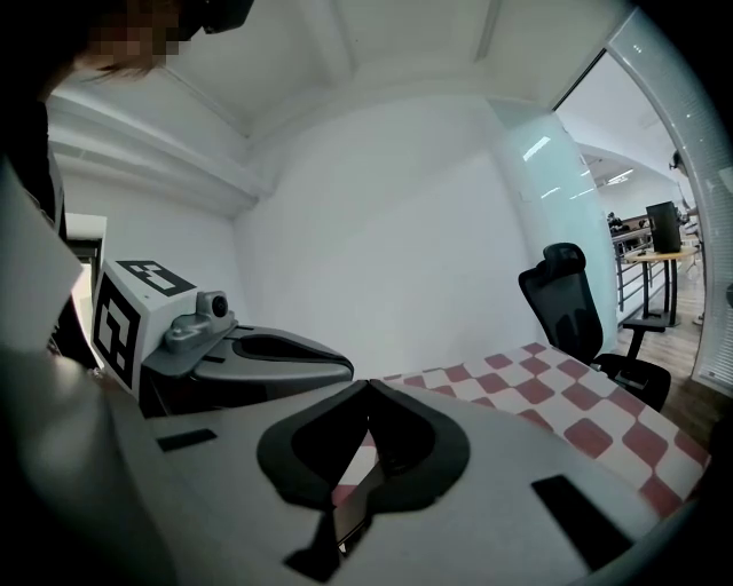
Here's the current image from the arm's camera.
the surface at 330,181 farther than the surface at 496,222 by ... 17.1 cm
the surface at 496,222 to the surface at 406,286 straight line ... 75.3 cm
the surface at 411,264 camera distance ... 107.3 cm
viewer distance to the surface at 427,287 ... 106.7 cm
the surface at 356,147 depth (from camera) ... 105.4 cm
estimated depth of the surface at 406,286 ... 109.2 cm
